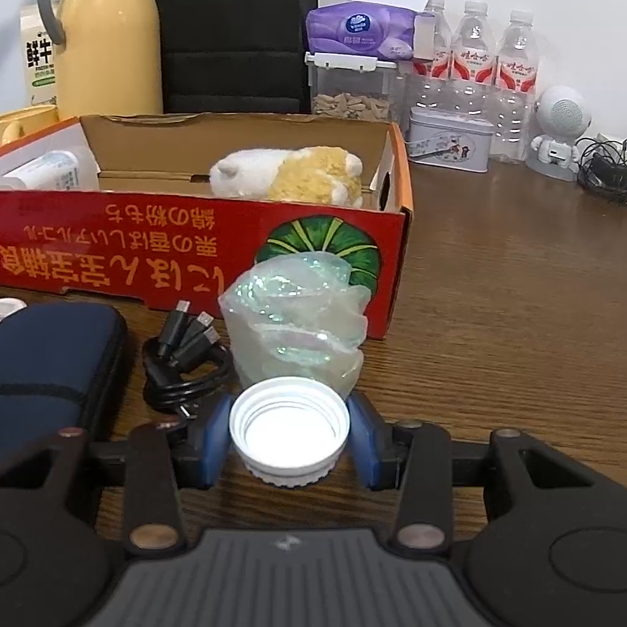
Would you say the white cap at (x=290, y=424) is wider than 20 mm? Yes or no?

Yes.

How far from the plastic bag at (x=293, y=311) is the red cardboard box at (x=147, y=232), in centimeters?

9.6 cm.

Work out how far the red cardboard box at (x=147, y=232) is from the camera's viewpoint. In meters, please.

0.215 m.

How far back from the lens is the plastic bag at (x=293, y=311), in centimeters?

16.3 cm.

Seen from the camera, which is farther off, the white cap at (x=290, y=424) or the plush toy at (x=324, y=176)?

The plush toy.

